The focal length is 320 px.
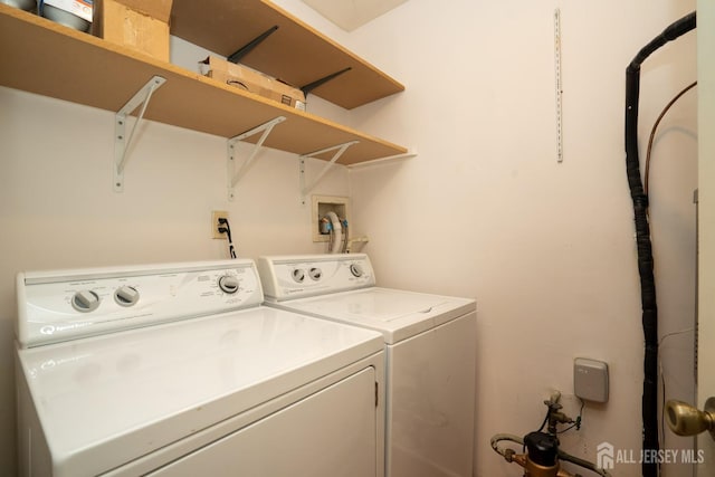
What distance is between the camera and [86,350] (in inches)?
29.2

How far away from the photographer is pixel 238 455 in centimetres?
55

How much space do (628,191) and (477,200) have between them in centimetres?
54

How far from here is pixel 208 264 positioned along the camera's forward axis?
1114mm

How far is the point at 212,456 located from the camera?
1.71 feet

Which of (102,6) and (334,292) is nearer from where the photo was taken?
(102,6)

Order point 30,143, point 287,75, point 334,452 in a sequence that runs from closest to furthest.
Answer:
point 334,452, point 30,143, point 287,75

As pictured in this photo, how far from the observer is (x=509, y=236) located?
138 cm

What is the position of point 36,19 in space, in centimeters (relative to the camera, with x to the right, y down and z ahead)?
(-67, -46, 66)

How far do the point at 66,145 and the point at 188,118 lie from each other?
1.23ft

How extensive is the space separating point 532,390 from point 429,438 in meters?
0.57

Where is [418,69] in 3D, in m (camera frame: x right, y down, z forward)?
(0.33, -0.90, 1.69)

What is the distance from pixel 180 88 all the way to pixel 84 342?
743 millimetres

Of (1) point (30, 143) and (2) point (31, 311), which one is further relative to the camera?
(1) point (30, 143)

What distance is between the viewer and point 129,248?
113cm

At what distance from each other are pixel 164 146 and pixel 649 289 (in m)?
1.81

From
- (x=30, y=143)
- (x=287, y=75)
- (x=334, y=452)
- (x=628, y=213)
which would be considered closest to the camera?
(x=334, y=452)

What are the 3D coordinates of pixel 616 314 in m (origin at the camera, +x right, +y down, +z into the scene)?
(0.94, 0.28, 1.15)

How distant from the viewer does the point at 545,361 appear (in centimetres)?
129

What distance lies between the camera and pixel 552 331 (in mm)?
1278

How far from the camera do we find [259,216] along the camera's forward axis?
1.54 meters

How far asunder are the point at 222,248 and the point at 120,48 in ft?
2.64

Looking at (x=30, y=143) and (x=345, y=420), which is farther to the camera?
(x=30, y=143)
